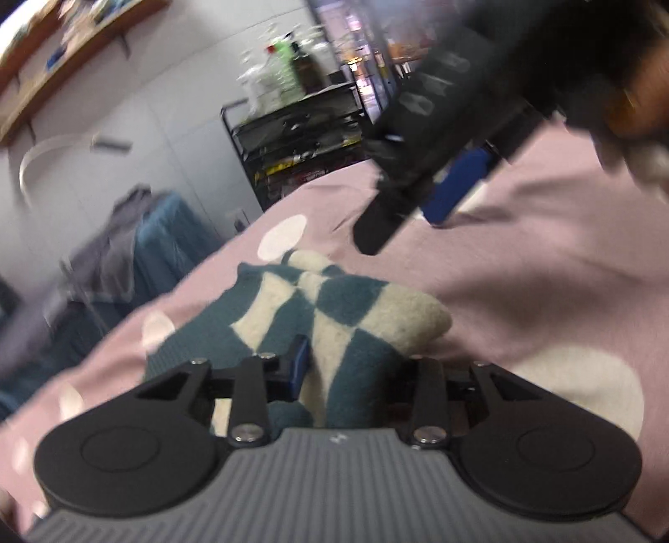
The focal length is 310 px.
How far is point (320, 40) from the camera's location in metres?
0.676

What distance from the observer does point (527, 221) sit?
143mm

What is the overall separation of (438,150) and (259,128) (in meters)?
0.718

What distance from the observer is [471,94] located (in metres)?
0.059

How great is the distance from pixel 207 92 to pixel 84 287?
829mm

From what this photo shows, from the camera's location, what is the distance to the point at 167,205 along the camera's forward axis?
922 mm

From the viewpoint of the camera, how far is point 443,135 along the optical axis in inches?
2.65

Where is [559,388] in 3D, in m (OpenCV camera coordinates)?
(0.080, 0.043, 0.083)

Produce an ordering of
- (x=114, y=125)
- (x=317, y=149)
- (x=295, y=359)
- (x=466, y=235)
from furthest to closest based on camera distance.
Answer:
1. (x=114, y=125)
2. (x=317, y=149)
3. (x=466, y=235)
4. (x=295, y=359)

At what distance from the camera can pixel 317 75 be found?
26.99 inches

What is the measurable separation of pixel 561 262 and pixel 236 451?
0.147m

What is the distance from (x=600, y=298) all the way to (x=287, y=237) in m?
0.254

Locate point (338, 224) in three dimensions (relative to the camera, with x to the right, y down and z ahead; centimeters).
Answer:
(0.2, -3.5, 23.8)

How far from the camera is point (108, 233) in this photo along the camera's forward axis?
0.714 meters

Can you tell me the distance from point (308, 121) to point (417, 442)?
29.34 inches

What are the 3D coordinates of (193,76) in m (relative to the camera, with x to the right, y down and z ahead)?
(-0.543, -0.738, 0.922)

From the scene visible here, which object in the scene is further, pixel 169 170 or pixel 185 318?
pixel 169 170

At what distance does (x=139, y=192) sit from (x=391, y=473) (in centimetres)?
120.2

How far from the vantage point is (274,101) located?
674 mm

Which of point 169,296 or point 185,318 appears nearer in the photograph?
point 185,318

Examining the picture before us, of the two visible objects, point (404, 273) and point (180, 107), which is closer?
point (404, 273)

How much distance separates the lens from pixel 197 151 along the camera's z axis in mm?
1091

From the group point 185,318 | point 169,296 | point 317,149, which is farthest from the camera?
point 317,149
